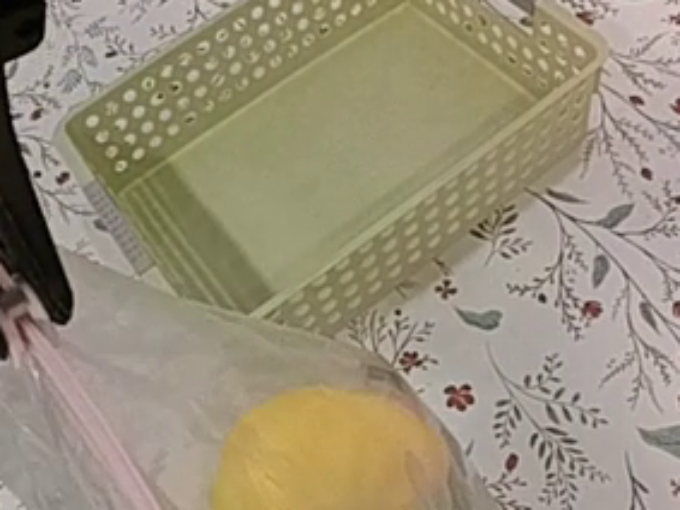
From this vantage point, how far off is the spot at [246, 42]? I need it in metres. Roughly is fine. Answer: 0.55 metres
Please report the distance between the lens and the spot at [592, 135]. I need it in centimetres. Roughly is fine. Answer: 52 centimetres
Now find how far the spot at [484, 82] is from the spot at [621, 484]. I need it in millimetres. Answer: 288 millimetres
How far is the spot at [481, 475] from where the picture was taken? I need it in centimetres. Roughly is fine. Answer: 42 centimetres
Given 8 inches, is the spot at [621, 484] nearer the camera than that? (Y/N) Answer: N
